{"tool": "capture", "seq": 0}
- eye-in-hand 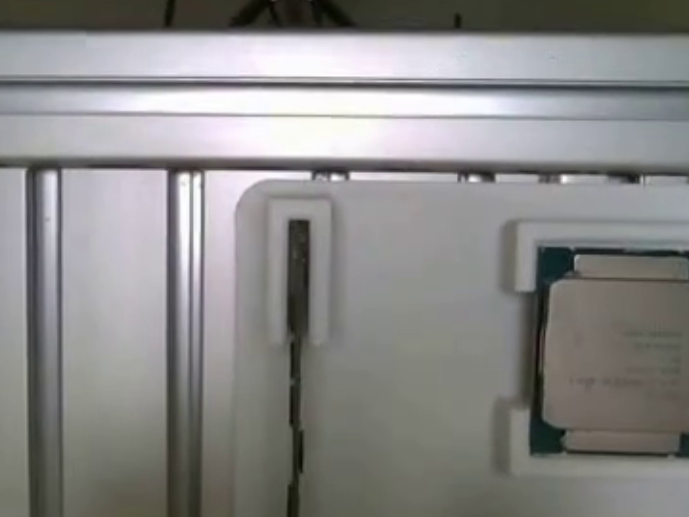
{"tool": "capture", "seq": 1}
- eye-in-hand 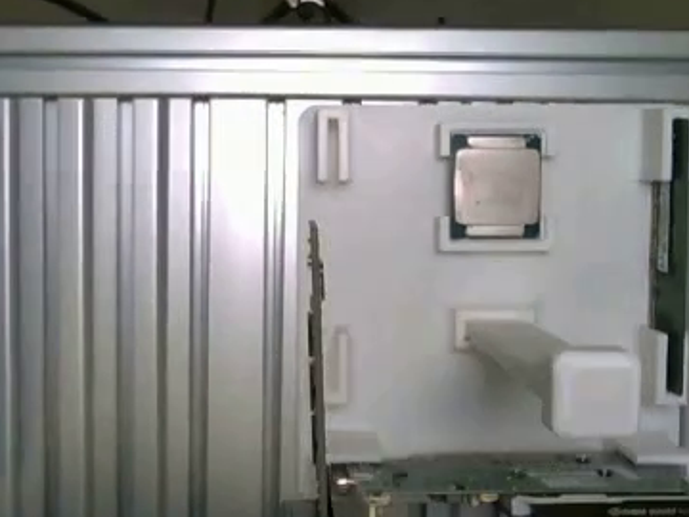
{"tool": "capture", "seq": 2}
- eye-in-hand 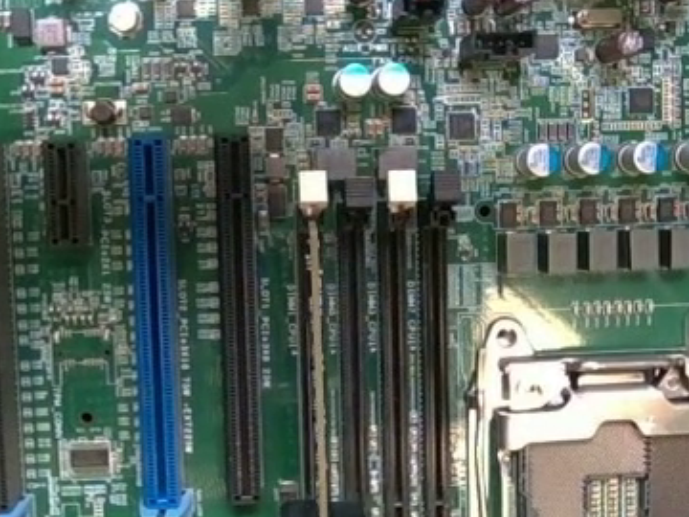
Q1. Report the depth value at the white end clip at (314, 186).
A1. 0.171 m

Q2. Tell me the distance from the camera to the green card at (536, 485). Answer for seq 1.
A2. 0.338 m

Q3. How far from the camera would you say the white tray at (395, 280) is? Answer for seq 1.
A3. 0.396 m

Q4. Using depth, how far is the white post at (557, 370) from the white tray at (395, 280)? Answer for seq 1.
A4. 0.146 m

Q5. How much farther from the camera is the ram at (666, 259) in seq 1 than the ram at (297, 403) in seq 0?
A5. 0.191 m

